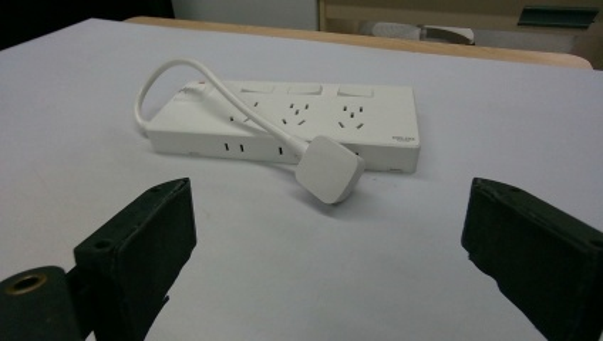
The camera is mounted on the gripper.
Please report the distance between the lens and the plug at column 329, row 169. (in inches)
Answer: 7.6 in or so.
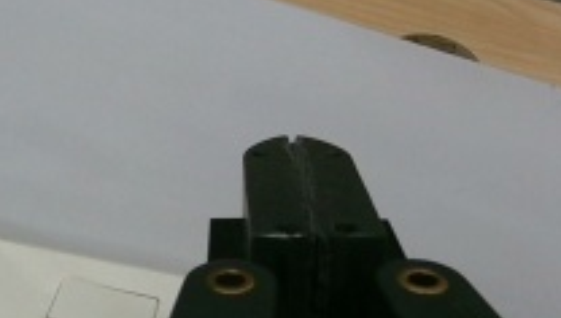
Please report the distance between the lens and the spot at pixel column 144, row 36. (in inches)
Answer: 10.8 in or so.
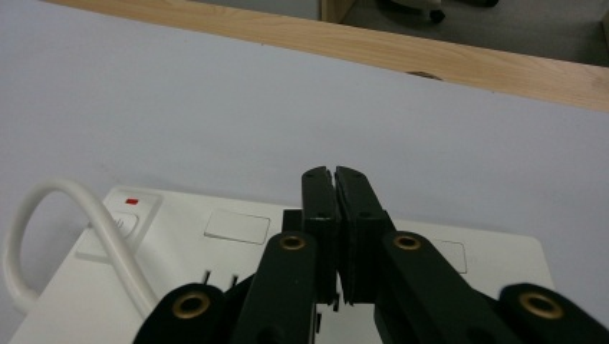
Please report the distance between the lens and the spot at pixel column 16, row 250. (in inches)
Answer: 6.0 in or so.
